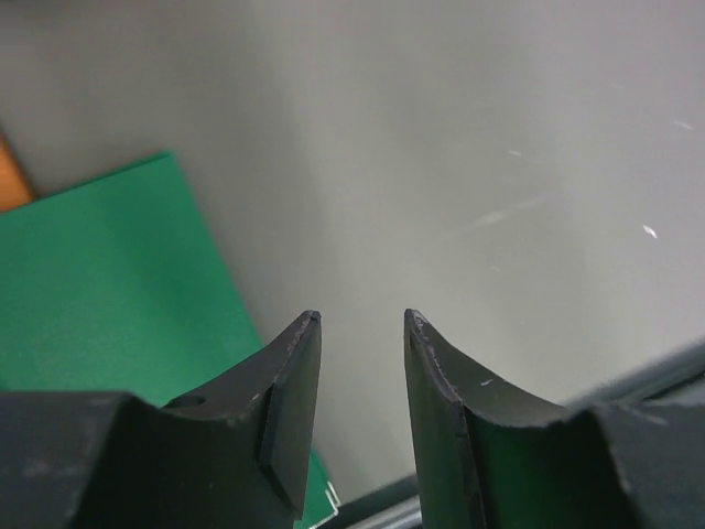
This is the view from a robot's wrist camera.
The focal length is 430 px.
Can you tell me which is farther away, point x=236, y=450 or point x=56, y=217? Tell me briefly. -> Of the two, point x=236, y=450 and point x=56, y=217, the farther is point x=56, y=217.
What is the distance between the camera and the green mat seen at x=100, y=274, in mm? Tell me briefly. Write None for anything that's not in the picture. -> In this image, the depth of the green mat seen at x=100, y=274 is roughly 278mm.
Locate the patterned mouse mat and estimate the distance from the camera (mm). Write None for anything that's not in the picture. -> None
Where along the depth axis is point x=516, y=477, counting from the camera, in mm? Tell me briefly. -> Point x=516, y=477 sits 46mm from the camera.
